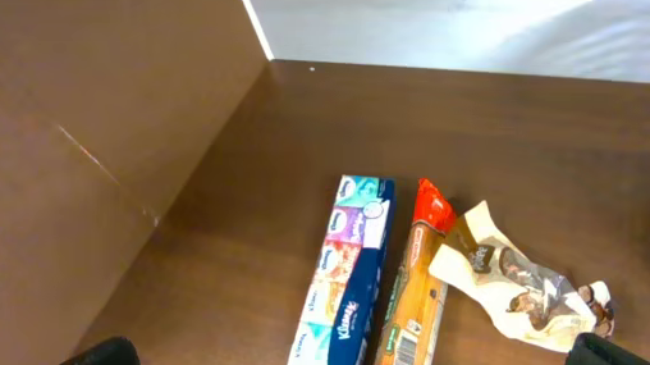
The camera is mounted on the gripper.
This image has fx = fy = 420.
1. To drag the beige snack packet at pixel <543, 311> toward the centre of the photo, which way should it be pulled, right or left?
left
2. If you faced the camera, which of your ears, left or right, would be farther from the beige snack packet at pixel <543, 311>?
right
